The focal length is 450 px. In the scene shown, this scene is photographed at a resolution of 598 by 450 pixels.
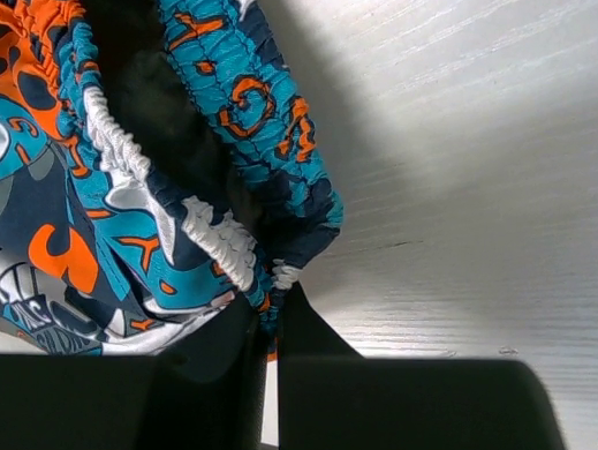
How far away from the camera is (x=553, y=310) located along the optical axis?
129mm

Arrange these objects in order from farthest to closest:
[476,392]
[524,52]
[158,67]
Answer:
[158,67], [524,52], [476,392]

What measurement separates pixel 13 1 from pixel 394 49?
0.322ft

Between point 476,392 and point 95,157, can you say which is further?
point 95,157

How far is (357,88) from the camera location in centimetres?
11.3

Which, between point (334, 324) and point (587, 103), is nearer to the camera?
point (587, 103)

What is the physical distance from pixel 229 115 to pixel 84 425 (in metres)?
0.094

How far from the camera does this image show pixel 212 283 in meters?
0.125

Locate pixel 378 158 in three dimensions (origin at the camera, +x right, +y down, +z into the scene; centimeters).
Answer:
(2.2, -1.8, 12.3)

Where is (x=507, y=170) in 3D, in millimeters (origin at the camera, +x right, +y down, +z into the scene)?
(50, -13, 109)

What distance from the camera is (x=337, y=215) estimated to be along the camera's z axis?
0.121 metres

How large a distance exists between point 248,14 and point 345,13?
22 millimetres

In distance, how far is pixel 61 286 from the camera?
0.177m

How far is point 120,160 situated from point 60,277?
8.5cm

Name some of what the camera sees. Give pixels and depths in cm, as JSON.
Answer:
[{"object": "elastic waistband", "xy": [260, 241], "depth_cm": 12.0}]

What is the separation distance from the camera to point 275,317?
10.4cm

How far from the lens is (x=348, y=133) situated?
0.402 feet

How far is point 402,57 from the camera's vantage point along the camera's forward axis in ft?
0.338
